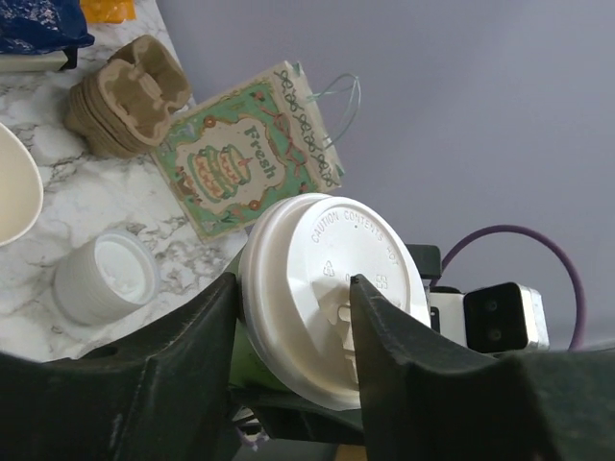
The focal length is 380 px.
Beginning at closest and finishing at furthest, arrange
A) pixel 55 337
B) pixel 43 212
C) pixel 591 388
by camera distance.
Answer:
1. pixel 591 388
2. pixel 55 337
3. pixel 43 212

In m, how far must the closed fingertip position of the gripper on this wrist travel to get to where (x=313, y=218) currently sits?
0.03

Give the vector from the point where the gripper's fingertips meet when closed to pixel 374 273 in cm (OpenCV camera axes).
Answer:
(3.5, -0.2, 1.7)

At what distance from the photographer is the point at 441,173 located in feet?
2.52

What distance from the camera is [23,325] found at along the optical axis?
0.36m

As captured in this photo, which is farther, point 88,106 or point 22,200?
point 88,106

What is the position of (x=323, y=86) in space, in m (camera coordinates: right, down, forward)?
(0.028, -0.311, 0.788)

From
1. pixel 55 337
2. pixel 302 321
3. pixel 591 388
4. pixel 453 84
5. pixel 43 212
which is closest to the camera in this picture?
pixel 591 388

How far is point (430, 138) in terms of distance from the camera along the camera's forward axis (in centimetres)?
75.8

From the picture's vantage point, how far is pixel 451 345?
7.9cm

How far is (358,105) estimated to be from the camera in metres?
0.77

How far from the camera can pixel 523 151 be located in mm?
720

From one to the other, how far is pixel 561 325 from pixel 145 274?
2.713 feet

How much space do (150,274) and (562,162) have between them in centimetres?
74.1

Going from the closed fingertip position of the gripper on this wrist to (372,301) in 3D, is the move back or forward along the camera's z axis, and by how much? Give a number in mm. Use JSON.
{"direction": "back", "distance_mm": 38}

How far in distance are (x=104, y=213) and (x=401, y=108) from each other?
0.57 metres

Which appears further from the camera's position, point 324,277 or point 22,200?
point 22,200

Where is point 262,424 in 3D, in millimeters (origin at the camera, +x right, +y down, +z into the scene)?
(-25, 101, 201)

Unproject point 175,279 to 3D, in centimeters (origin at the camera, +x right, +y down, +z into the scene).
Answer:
(-20.7, 6.8, 57.8)

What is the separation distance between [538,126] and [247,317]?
768 mm

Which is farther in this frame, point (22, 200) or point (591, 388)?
point (22, 200)

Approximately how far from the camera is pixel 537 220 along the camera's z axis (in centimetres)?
73.6

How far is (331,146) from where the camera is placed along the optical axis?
0.60m

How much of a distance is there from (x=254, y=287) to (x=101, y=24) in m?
0.68

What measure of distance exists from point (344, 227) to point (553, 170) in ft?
2.37

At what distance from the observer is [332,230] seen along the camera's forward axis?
15.8cm

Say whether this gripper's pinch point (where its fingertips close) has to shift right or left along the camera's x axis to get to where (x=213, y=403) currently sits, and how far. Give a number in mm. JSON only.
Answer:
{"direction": "left", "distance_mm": 21}
